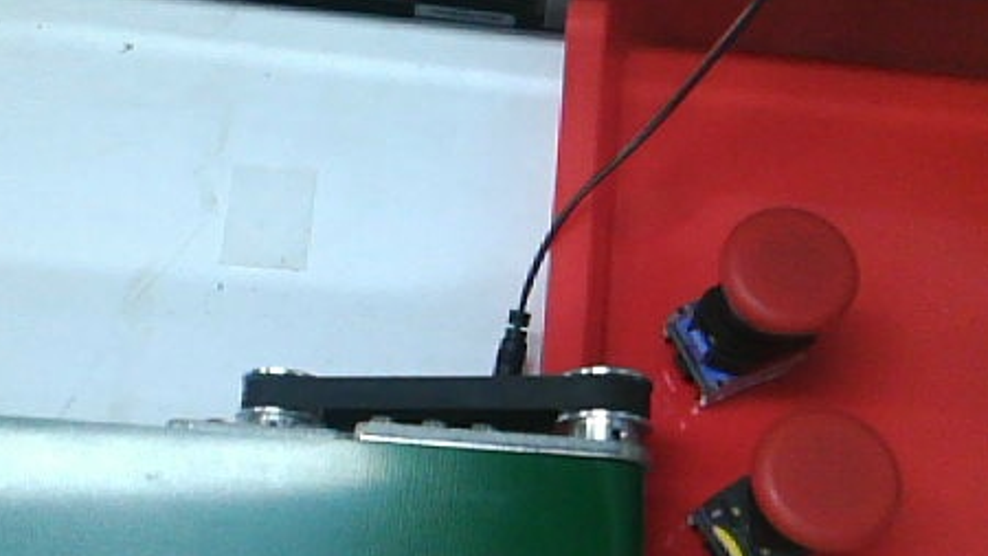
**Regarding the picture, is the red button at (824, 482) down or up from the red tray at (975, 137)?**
down

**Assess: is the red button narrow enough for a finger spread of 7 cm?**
Yep.

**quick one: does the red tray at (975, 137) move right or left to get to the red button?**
left

